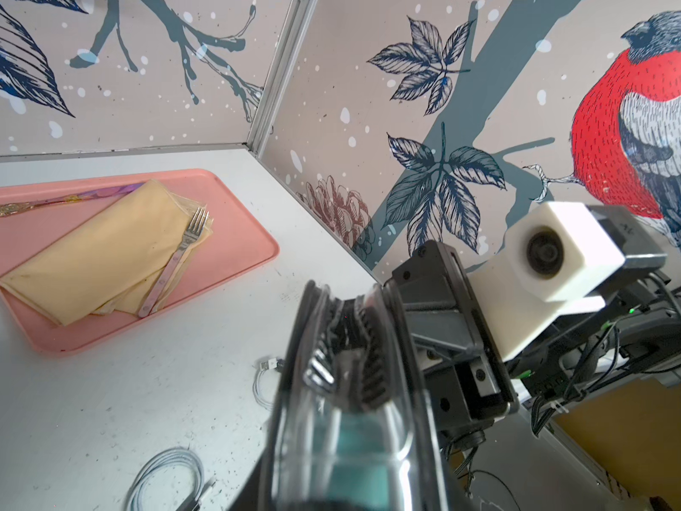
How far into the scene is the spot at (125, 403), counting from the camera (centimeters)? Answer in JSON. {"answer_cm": 34.1}
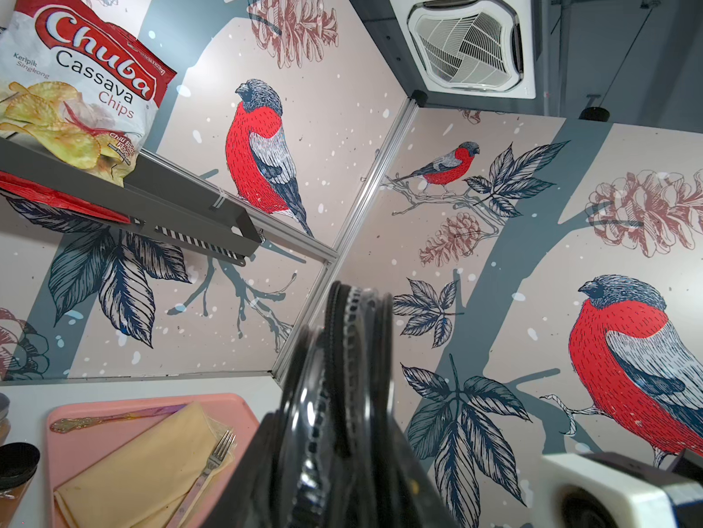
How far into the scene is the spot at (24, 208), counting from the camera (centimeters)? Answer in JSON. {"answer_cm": 41.4}
